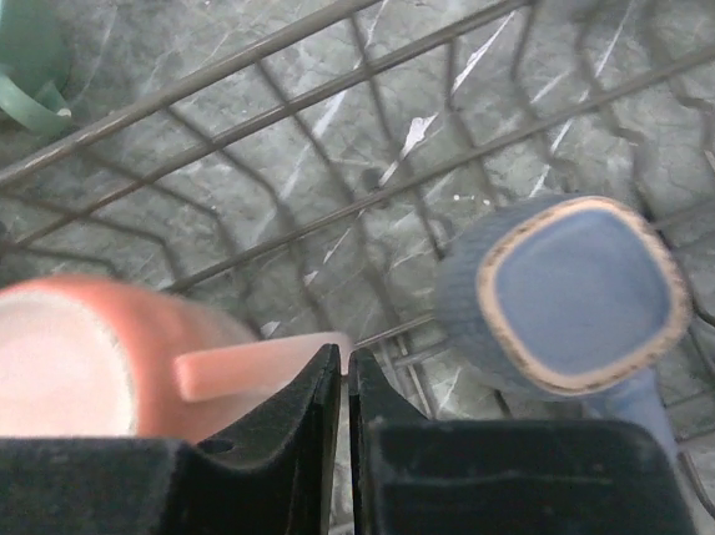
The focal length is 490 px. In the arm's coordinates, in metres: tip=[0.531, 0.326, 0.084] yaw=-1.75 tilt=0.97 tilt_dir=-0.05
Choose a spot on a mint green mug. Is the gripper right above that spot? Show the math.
Mint green mug: pixel (11, 59)
Where the gripper would land: (384, 345)
Gap right in the picture ~ -0.149 m
Gap up in the picture ~ 0.117 m
Picture right, in the arm's axes = (cos(yaw), sin(yaw)) = (cos(-1.75), sin(-1.75)) = (-0.178, -0.984)
Picture up, in the arm's axes = (-sin(yaw), cos(yaw)) = (0.984, -0.178)
Move = gap right * picture right + gap up * picture up = -0.149 * (-0.178, -0.984) + 0.117 * (0.984, -0.178) = (0.142, 0.126) m
New position = tip + move = (0.531, 0.326) + (0.142, 0.126) = (0.673, 0.452) m
Distance to move = sqrt(0.142**2 + 0.126**2) = 0.190 m
Lined up (within 0.02 m)? 0.190 >= 0.02, so no
